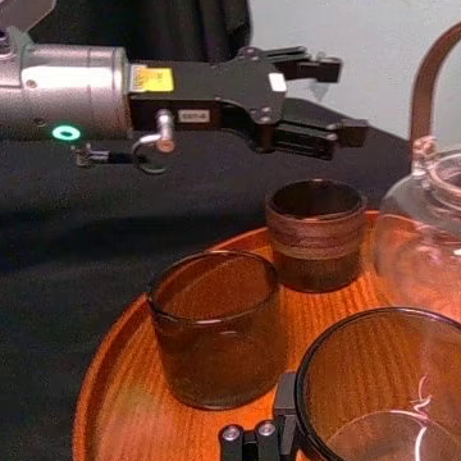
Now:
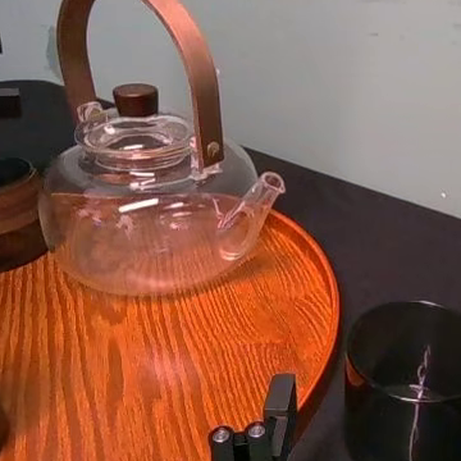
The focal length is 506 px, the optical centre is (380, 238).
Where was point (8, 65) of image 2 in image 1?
hidden
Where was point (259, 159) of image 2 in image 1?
out of view
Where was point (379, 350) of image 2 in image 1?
out of view
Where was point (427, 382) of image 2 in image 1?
out of view
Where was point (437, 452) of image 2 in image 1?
out of view
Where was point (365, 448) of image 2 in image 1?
out of view
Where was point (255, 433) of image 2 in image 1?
on the gripper
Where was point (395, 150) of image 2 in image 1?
out of view
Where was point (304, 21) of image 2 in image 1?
out of view
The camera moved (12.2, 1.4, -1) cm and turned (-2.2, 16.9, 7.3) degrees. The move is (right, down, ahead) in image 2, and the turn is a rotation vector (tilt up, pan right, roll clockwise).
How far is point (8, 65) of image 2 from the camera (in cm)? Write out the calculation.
Match in image 1: hidden, so can't triangulate
Estimated depth ≈ 84.1 cm
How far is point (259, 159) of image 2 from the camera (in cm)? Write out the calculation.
Match in image 1: out of view, so can't triangulate
Estimated depth ≈ 55.3 cm
